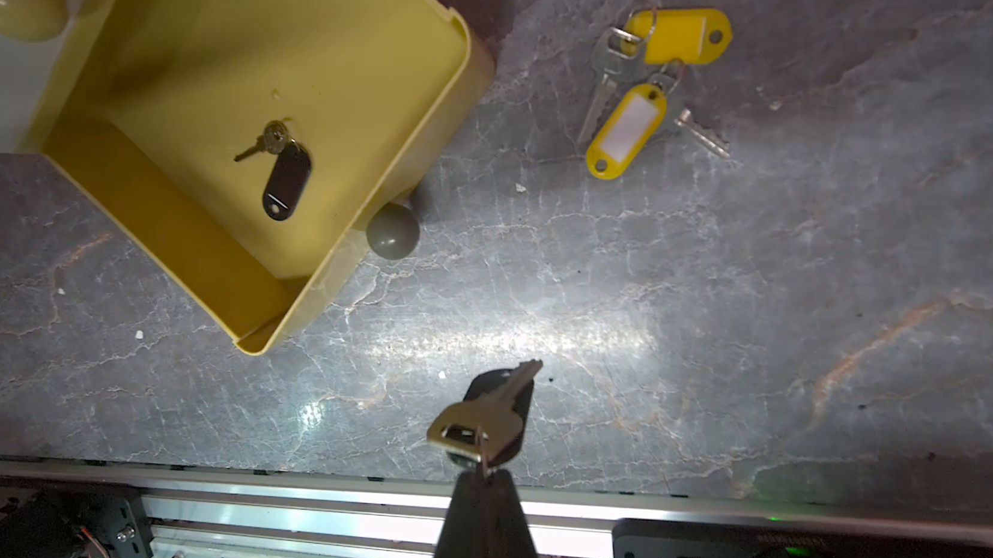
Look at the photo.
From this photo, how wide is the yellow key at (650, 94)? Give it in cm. Looks like 2.3 centimeters.
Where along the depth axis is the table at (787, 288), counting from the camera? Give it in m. Close to 0.211 meters.
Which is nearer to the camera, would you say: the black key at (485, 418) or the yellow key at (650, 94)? The black key.
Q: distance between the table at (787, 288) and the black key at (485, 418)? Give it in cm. Close to 19.2 centimeters.
